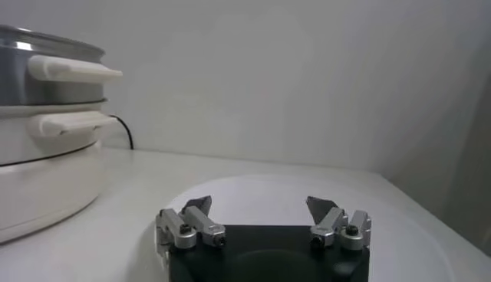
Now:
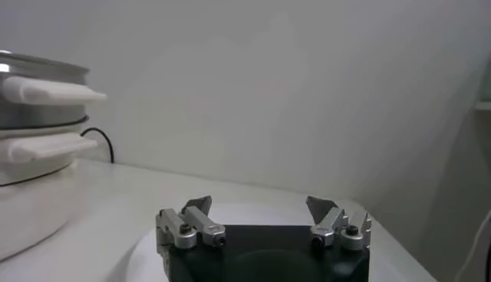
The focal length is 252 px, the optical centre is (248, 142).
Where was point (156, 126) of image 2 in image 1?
[170, 110]
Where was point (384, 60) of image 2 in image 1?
[398, 23]
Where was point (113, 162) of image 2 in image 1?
[132, 149]
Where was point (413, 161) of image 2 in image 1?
[434, 127]
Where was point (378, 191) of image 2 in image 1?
[398, 161]
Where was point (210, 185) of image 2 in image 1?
[228, 163]
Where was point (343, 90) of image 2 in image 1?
[356, 59]
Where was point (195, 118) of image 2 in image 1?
[208, 99]
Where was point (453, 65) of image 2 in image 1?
[474, 21]
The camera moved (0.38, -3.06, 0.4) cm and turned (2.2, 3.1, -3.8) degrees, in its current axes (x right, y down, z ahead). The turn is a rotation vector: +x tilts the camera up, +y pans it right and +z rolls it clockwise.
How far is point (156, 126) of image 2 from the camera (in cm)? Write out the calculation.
Match in image 1: (170, 110)
Lens distortion: small
With the camera's turn undone = (170, 110) rotated by (-2.2, -3.1, 3.8) degrees = (157, 114)
Shift in y = 114 - 126 = -12 px
Pixels from centre = 114 - 142 = -28 px
Depth = (focal length * move down - pixels from centre * move ahead) / shift = (252 * (-3.06) - (-28) * 0.4) / (-12) = (-771.12 - (-11.2)) / (-12) = -759.92 / (-12) = 63.3 cm
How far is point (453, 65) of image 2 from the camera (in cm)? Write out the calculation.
Match in image 1: (474, 21)
Lens distortion: small
With the camera's turn undone = (474, 21) rotated by (-2.2, -3.1, 3.8) degrees = (454, 52)
Shift in y = 52 - 65 = -13 px
Pixels from centre = 52 - 142 = -90 px
Depth = (focal length * move down - pixels from centre * move ahead) / shift = (252 * (-3.06) - (-90) * 0.4) / (-13) = (-771.12 - (-36)) / (-13) = -735.12 / (-13) = 56.5 cm
